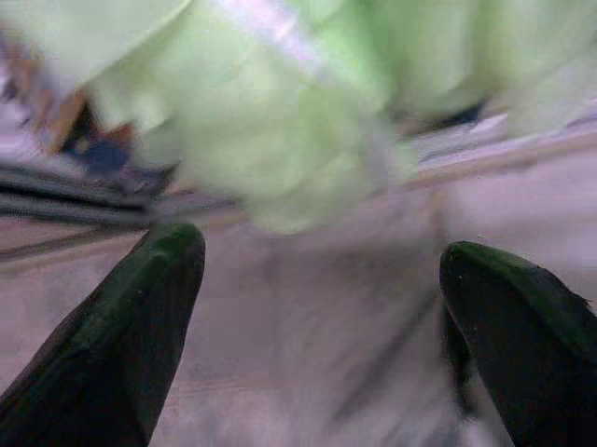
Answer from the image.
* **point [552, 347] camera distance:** 6 centimetres
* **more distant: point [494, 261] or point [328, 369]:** point [328, 369]
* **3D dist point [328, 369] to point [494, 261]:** 63 centimetres
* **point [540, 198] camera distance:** 57 centimetres
